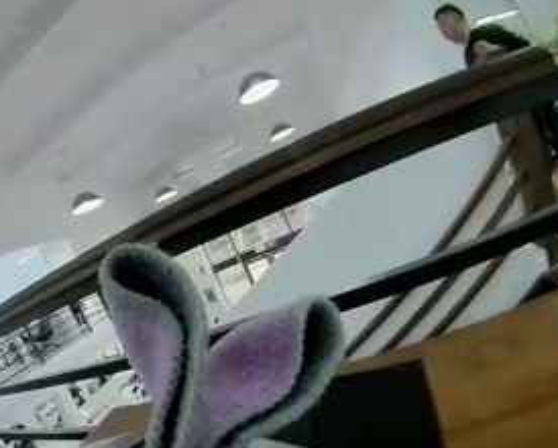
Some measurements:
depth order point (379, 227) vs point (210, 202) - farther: Point (379, 227).
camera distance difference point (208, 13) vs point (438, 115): 3.58 m.
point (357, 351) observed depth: 1.78 m.
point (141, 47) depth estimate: 4.02 m.
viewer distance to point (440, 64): 2.78 m.
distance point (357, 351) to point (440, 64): 2.63 m.
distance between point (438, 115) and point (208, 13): 4.70 m.
